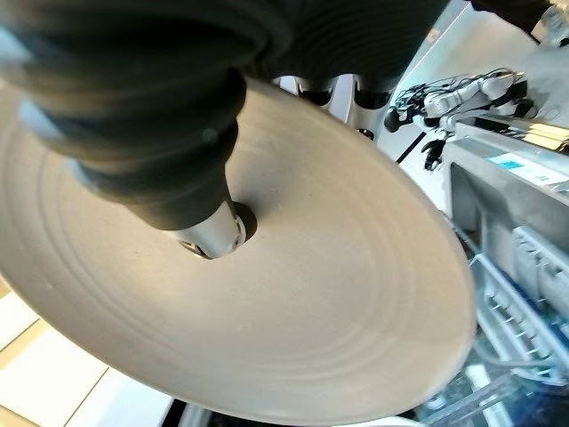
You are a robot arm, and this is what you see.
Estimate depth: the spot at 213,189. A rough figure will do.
about 7 cm
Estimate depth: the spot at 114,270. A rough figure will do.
about 14 cm
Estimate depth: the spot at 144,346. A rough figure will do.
about 17 cm
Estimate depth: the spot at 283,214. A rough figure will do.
about 12 cm
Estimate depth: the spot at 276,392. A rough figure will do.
about 18 cm
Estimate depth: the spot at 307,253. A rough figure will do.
about 13 cm
